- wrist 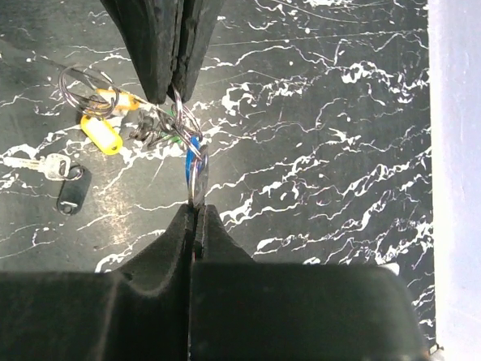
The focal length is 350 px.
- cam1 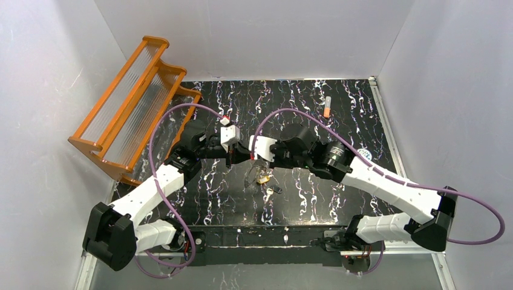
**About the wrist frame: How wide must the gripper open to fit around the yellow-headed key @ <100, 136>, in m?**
0.024

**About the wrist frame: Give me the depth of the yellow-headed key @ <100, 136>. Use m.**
0.324

